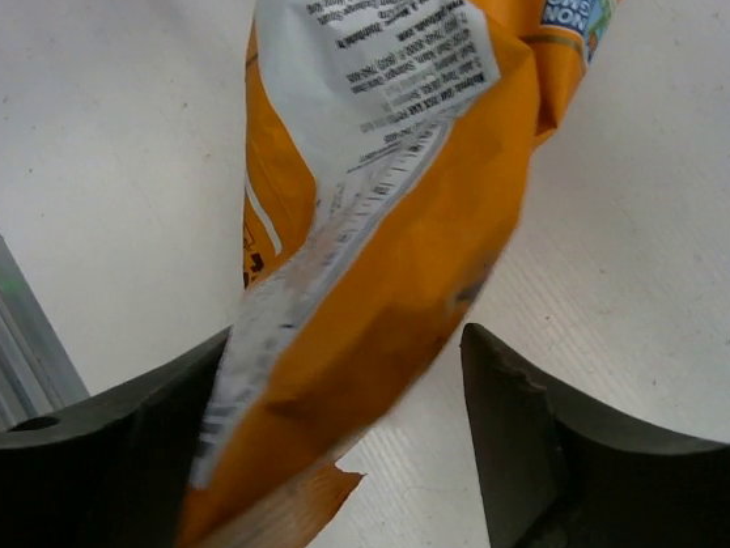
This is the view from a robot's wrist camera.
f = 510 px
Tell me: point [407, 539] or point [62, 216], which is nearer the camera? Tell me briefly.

The nearer one is point [407, 539].

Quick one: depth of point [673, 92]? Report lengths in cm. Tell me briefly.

The depth is 24 centimetres.

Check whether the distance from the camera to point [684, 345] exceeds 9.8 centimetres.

Yes.

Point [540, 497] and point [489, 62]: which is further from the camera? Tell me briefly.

Point [489, 62] is deeper.

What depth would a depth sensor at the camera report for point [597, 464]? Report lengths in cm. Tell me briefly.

Point [597, 464] sits about 6 centimetres away.

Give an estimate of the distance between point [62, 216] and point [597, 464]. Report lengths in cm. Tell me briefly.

About 32 centimetres.

